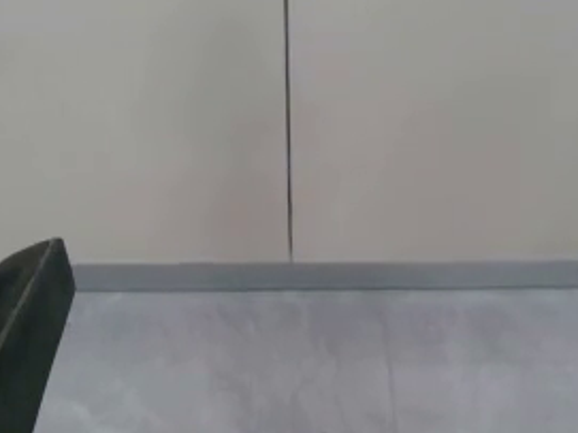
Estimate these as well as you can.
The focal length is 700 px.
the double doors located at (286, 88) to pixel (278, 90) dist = 0.9 cm
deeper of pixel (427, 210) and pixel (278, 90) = Pixel (427, 210)
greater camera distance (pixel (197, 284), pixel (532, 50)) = Pixel (197, 284)
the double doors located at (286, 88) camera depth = 69.5 cm
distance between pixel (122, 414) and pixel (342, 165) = 42.3 cm
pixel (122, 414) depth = 86.7 cm
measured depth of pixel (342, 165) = 76.6 cm
